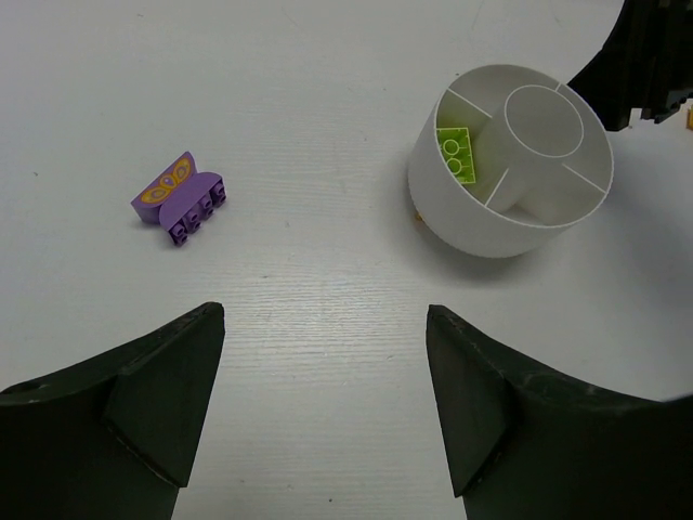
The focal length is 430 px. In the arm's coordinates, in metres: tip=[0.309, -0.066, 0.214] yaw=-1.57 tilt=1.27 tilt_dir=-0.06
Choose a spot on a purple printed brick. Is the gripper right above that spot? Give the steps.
Purple printed brick: pixel (179, 199)
Spot straight below the gripper: (287, 379)
Error right in the image ~ -0.095 m
Error up in the image ~ 0.132 m
Image right, in the arm's axes = (cos(yaw), sin(yaw)) = (cos(-1.57), sin(-1.57)) = (0.001, -1.000)
Image up, in the arm's axes = (-sin(yaw), cos(yaw)) = (1.000, 0.001)
Move = error right * image right + error up * image up = -0.095 * (0.001, -1.000) + 0.132 * (1.000, 0.001) = (0.132, 0.095) m
New position = tip + move = (0.309, -0.066) + (0.132, 0.095) = (0.441, 0.029) m
Length of the move = sqrt(0.132**2 + 0.095**2) = 0.163 m
Lined up (within 0.02 m)? 0.163 >= 0.02, so no
